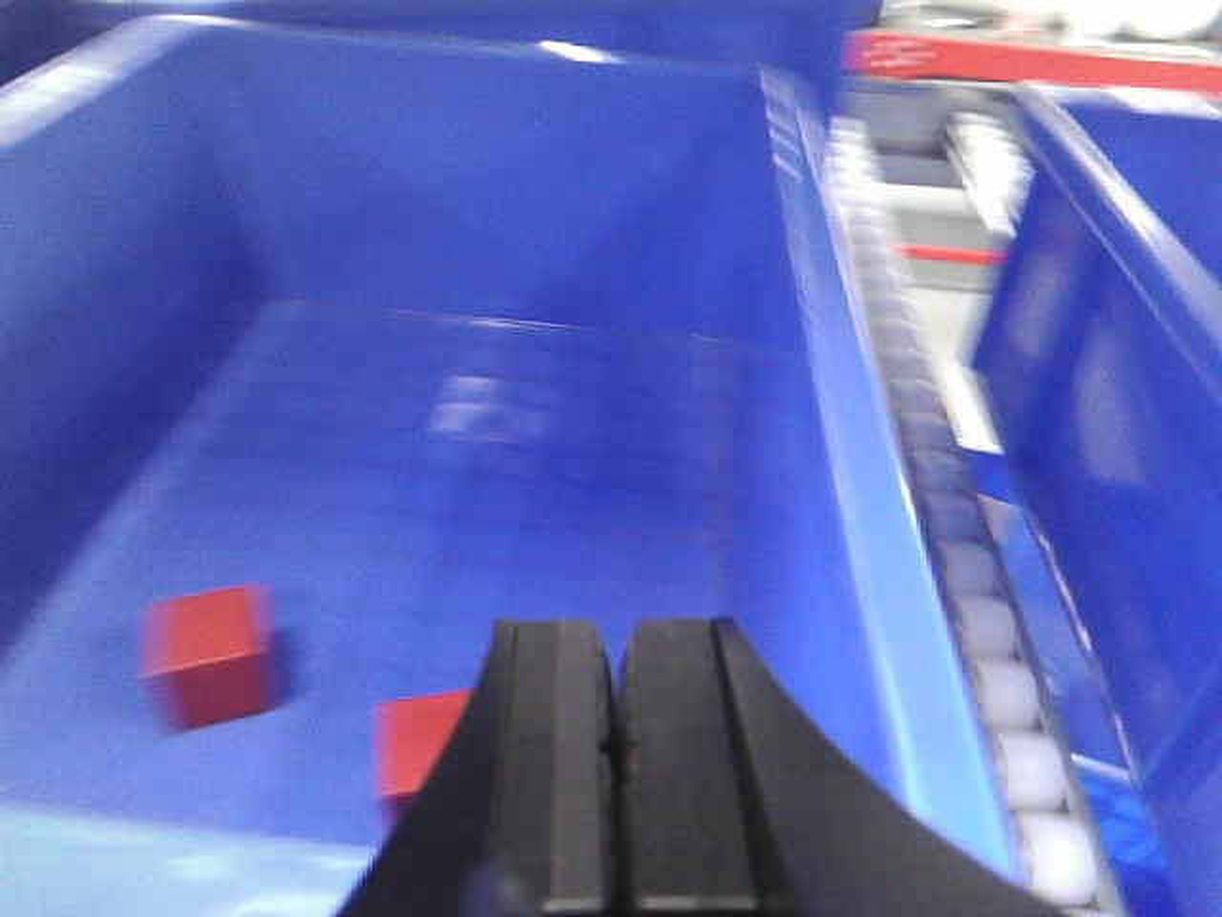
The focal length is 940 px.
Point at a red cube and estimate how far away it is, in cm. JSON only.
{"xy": [205, 667], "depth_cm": 33.8}
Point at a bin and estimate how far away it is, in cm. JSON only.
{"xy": [1100, 344], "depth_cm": 41.5}
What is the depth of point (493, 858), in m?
0.073
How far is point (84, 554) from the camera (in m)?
0.419
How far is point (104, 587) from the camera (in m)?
0.406
